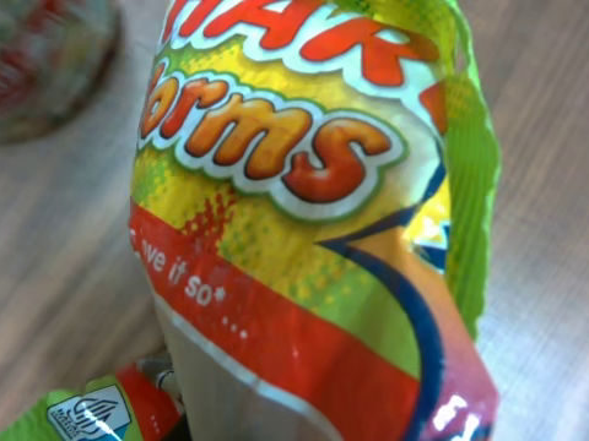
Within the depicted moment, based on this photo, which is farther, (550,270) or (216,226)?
(550,270)

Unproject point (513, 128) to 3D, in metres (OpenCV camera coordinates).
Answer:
(0.073, -0.031, 0.133)

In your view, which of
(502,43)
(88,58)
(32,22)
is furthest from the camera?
(502,43)

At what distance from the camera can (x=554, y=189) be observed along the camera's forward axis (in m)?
0.136

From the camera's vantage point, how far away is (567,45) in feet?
0.446

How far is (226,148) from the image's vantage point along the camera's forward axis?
0.220ft

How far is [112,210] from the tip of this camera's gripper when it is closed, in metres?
0.065

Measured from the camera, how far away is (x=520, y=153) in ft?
0.439

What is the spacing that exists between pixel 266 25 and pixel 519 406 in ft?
0.463

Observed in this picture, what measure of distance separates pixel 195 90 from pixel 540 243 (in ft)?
0.399

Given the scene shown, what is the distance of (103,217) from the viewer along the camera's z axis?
0.377 feet

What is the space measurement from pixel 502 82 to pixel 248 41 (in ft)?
0.318

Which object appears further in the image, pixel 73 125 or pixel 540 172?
pixel 540 172

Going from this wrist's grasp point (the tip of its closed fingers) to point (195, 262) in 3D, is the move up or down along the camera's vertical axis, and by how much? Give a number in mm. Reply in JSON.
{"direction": "up", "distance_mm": 27}

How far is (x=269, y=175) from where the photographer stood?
0.201 feet

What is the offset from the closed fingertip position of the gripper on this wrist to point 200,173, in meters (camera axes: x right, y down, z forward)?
(-0.013, -0.042, -0.026)

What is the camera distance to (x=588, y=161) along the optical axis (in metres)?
0.137

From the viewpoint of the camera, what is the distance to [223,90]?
2.89 inches

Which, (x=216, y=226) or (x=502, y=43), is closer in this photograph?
(x=216, y=226)

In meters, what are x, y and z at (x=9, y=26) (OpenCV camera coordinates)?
(-0.050, -0.034, 0.068)

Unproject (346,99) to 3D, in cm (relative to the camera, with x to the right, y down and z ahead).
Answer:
(0.8, -1.8, 6.1)

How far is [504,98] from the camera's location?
13.3cm

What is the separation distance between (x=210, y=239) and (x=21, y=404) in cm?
9.6

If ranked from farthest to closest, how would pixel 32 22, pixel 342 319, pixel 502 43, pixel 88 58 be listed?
1. pixel 502 43
2. pixel 88 58
3. pixel 32 22
4. pixel 342 319

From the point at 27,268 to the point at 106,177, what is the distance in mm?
35

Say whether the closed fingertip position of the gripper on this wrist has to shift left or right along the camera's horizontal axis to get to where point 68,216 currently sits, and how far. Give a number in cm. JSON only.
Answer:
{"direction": "left", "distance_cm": 6.2}

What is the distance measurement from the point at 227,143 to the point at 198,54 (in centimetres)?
2.7
